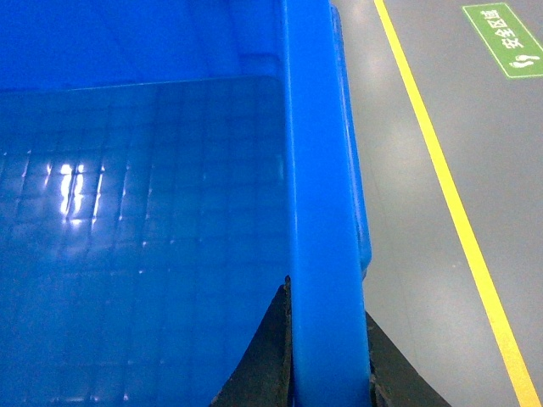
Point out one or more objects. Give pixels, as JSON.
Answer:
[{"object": "green floor sign", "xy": [508, 38]}]

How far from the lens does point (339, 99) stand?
0.297ft

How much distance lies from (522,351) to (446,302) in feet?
0.797

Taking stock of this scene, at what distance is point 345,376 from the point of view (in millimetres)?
67

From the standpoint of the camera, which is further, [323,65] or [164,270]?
[164,270]

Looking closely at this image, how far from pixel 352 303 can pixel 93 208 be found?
0.800ft

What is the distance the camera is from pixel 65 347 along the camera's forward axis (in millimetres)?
230

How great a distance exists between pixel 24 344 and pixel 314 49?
27.7 centimetres

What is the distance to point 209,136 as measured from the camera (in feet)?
0.928

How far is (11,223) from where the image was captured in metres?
0.276

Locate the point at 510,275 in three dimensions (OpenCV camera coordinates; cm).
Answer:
(72.8, 20.3, 105.6)

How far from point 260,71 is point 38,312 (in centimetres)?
25.5

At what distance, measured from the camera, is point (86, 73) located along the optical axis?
0.297 metres

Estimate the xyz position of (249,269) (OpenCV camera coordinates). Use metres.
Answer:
(-0.020, 0.043, 0.249)

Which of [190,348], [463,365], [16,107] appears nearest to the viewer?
[190,348]

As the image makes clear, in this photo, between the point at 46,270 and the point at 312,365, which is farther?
the point at 46,270

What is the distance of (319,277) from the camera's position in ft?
0.247

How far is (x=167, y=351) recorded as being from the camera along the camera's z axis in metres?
0.224
